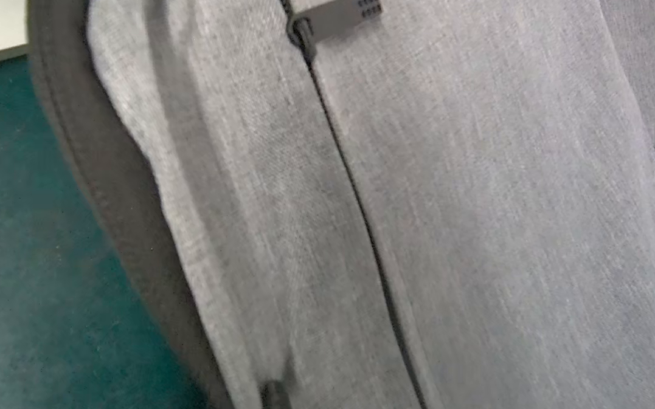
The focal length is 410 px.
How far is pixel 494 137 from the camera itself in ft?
0.613

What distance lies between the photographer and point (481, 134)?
0.182 meters

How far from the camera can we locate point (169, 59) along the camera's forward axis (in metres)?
0.090

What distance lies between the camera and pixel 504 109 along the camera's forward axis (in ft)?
0.637

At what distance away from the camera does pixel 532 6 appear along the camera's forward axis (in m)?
0.220

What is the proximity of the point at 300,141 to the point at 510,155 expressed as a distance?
0.355ft

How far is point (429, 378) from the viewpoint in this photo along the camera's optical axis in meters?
0.154

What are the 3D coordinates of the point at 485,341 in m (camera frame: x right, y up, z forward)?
(0.055, -0.047, 0.172)

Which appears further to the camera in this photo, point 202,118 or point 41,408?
point 41,408

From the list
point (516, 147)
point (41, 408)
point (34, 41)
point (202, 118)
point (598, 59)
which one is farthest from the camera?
point (598, 59)

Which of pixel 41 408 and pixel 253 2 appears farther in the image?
pixel 41 408

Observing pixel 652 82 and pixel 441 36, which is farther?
pixel 652 82

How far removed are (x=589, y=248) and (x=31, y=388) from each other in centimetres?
24.9

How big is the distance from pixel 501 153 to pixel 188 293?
14.7 centimetres

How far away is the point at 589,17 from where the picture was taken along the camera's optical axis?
252 mm

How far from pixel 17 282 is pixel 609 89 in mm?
302

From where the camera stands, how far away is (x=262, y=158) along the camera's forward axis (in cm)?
11.1

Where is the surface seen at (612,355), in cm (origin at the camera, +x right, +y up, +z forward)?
(12.0, -6.1, 21.8)

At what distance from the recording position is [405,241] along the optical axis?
0.150 m

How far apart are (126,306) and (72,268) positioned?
2.9 cm

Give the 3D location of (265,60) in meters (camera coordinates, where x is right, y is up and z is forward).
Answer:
(-0.018, 0.038, 0.113)

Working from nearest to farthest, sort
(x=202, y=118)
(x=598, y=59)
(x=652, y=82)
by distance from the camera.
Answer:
(x=202, y=118) < (x=598, y=59) < (x=652, y=82)

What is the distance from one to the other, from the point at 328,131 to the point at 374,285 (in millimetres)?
49
